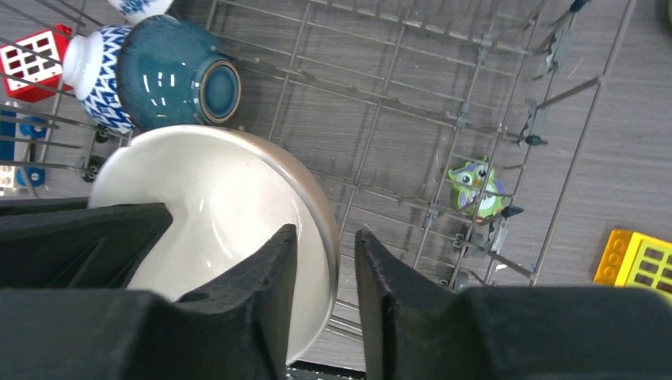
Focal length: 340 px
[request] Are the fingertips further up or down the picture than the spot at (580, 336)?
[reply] up
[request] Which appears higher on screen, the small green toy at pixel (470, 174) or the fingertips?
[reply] the small green toy at pixel (470, 174)
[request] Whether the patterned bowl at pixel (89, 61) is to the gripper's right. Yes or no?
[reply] no
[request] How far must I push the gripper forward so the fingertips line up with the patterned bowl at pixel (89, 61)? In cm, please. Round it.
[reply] 22
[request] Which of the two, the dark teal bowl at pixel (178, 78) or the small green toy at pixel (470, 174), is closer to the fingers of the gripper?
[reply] dark teal bowl
